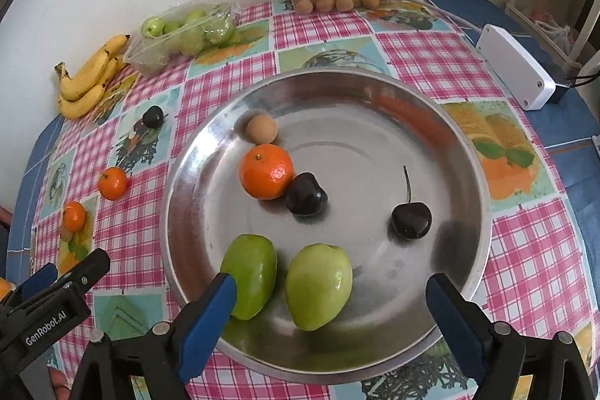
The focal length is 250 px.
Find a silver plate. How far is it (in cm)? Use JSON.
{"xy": [352, 126], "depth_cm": 21.0}
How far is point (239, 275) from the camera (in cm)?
14.4
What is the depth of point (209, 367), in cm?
14.8
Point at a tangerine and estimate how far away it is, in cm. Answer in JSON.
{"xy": [267, 167], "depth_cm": 16.7}
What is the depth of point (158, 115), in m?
0.230
